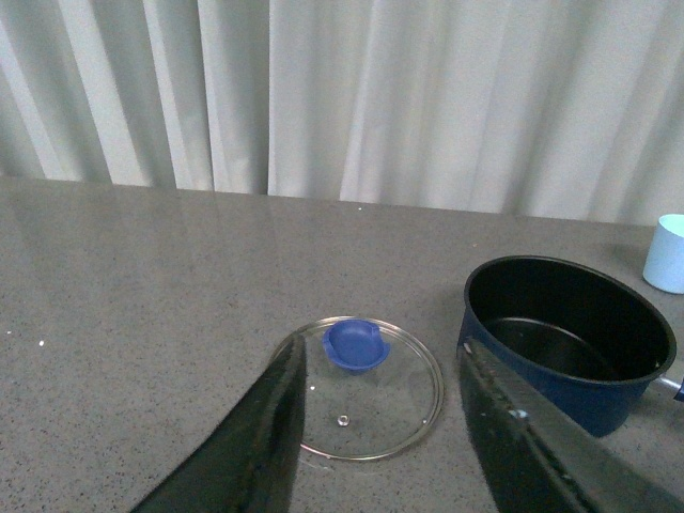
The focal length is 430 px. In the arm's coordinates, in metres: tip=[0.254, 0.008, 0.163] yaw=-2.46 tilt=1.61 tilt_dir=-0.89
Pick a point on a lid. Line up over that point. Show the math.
Lid: pixel (363, 390)
Going straight down, the gripper lands: below the image
Offset right in the image ≈ 0.021 m
Offset up in the image ≈ 0.215 m
Image right, in the arm's axes = (cos(yaw), sin(yaw)) = (cos(-2.46), sin(-2.46)) = (-0.777, -0.630)
Image up, in the arm's axes = (-sin(yaw), cos(yaw)) = (0.630, -0.777)
Move = offset right · image right + offset up · image up = 0.021 · (-0.777, -0.630) + 0.215 · (0.630, -0.777) = (0.119, -0.180) m
New position = tip + move = (0.254, 0.008) + (0.119, -0.180) = (0.373, -0.172) m
Distance to move = √(0.119² + (-0.180)²) = 0.216 m
Lined up before moving (within 0.02 m)? 0.216 ≥ 0.02, so no
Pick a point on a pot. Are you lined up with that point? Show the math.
Pot: pixel (565, 340)
Going straight down, the gripper lands: below the image
Offset right in the image ≈ 0.241 m
Offset up in the image ≈ 0.282 m
Image right, in the arm's axes = (cos(yaw), sin(yaw)) = (cos(-2.46), sin(-2.46)) = (-0.777, -0.630)
Image up, in the arm's axes = (-sin(yaw), cos(yaw)) = (0.630, -0.777)
Move = offset right · image right + offset up · image up = 0.241 · (-0.777, -0.630) + 0.282 · (0.630, -0.777) = (-0.010, -0.371) m
New position = tip + move = (0.254, 0.008) + (-0.010, -0.371) = (0.244, -0.363) m
Distance to move = √((-0.010)² + (-0.371)²) = 0.371 m
Lined up (within 0.02 m)? 0.371 ≥ 0.02, so no
